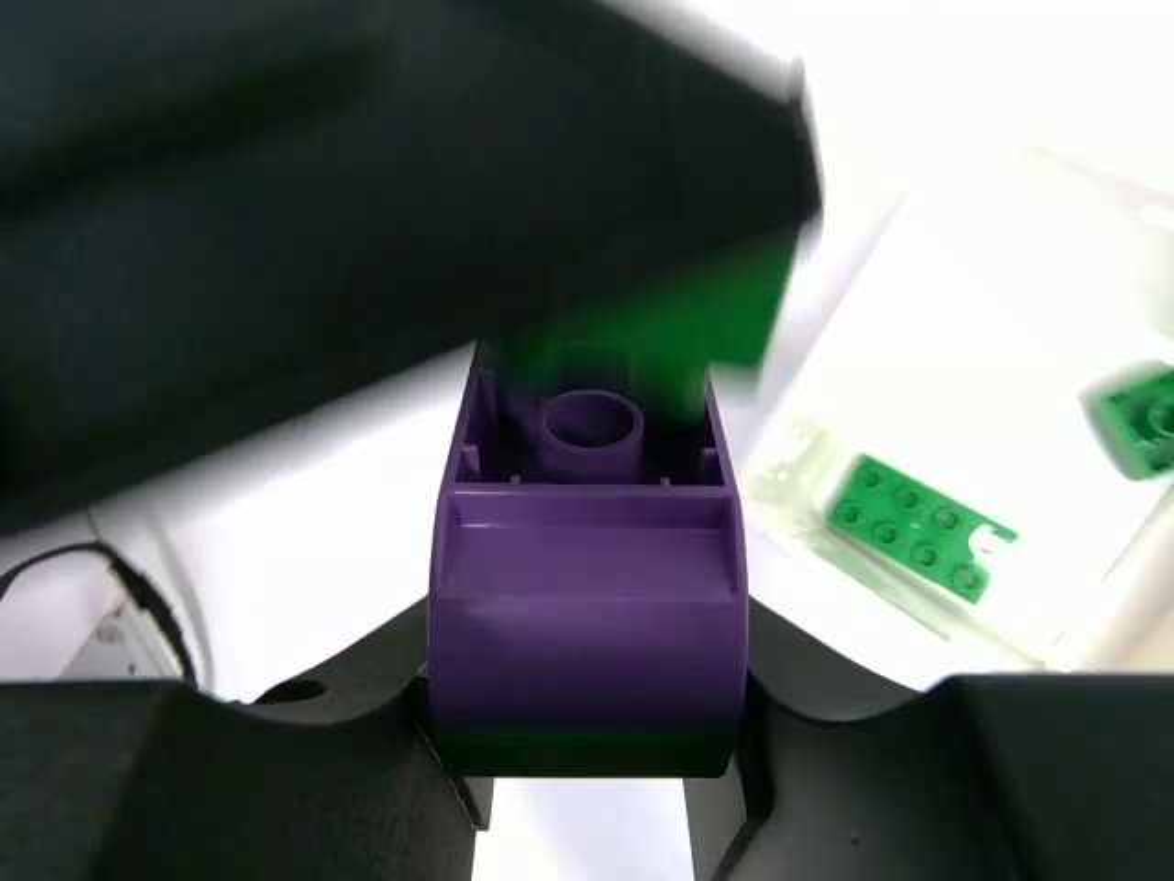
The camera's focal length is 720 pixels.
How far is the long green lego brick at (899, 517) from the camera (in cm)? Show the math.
True size ≈ 5.9 cm
Opposite edges: (845, 488), (987, 564)
Size in pixels = √((987 - 845)² + (564 - 488)²) = 161 px
Depth = focal length · true size / size in pixels = 720 · 5.9 / 161 = 26.4 cm
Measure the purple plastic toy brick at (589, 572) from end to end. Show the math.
True size ≈ 4.0 cm
Opposite edges: (585, 730), (595, 390)
Size in pixels = √((595 - 585)² + (730 - 390)²) = 340 px
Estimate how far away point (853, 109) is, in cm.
31.7
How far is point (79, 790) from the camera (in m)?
0.03
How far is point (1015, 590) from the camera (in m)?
0.27
